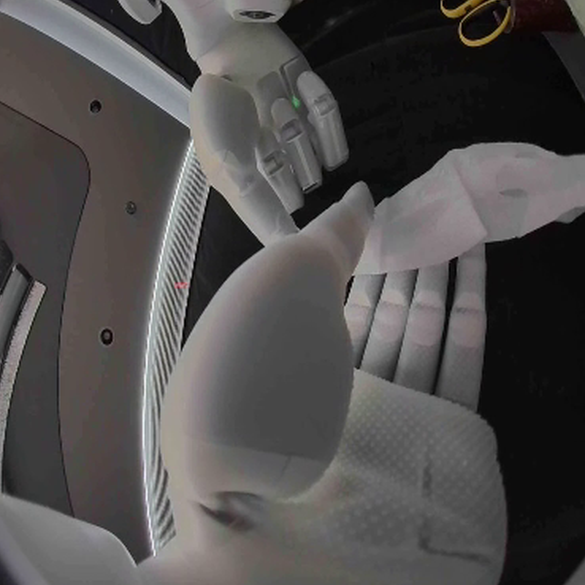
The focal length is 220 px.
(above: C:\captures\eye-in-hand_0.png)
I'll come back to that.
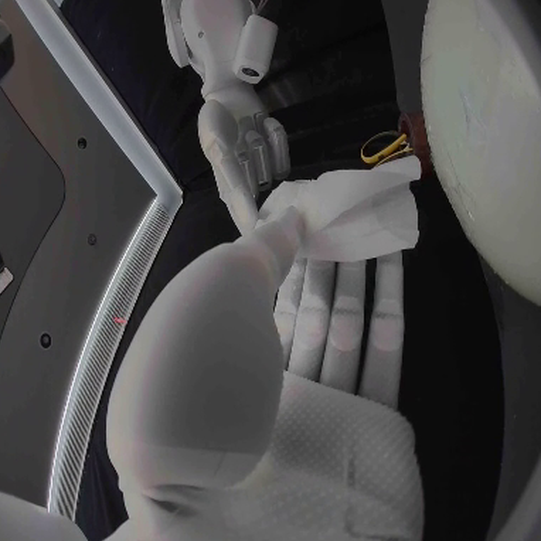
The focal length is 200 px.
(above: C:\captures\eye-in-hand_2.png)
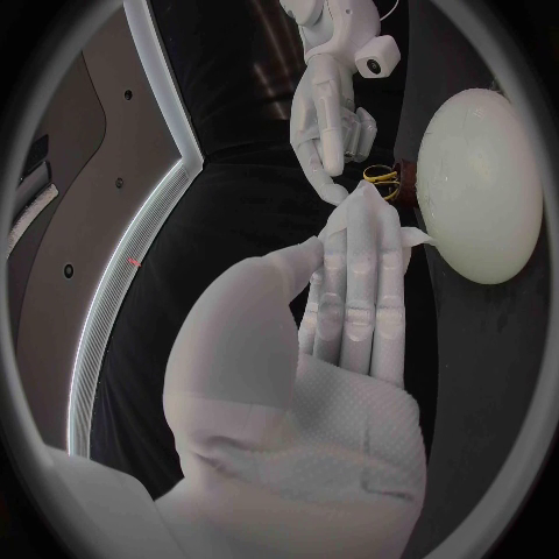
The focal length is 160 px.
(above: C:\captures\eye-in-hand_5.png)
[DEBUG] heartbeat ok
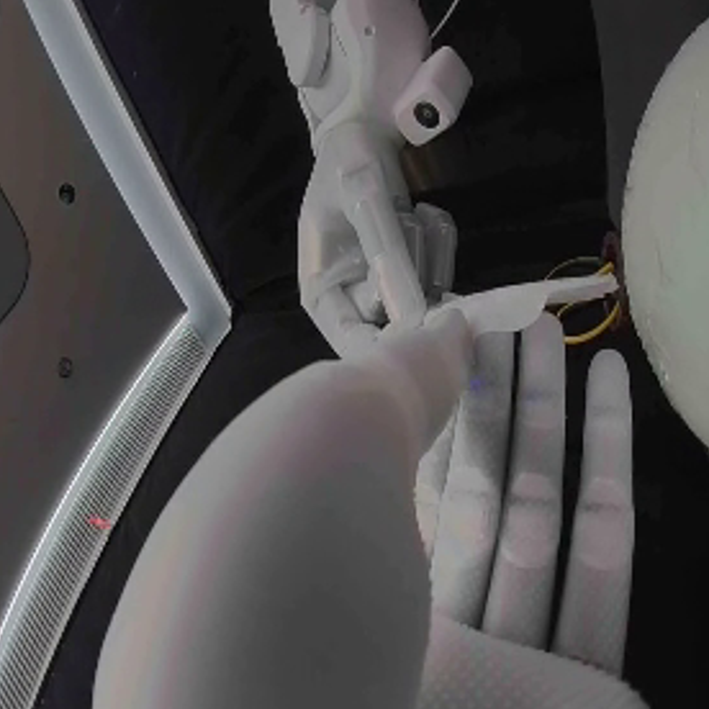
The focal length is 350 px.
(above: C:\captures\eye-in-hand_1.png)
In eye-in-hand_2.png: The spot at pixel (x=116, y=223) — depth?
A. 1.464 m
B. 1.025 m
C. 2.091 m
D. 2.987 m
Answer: B
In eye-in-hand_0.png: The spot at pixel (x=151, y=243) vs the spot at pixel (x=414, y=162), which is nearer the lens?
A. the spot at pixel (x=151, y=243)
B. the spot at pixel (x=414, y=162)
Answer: B
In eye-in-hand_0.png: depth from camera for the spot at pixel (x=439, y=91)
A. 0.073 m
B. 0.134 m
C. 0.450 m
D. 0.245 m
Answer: C
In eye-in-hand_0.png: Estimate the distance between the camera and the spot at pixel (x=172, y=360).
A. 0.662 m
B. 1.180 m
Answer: B
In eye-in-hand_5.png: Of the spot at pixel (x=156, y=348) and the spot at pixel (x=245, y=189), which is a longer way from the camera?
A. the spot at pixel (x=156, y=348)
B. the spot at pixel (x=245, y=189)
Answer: B
